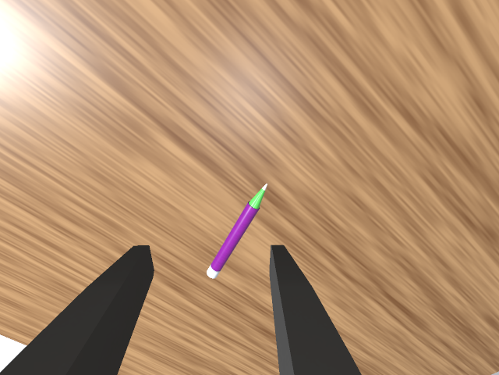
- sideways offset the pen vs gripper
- Right 4 millimetres
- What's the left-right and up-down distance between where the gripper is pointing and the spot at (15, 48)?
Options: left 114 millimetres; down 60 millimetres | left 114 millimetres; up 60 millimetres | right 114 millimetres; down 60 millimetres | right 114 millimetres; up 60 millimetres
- left 114 millimetres; up 60 millimetres
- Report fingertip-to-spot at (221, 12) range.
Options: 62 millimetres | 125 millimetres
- 125 millimetres
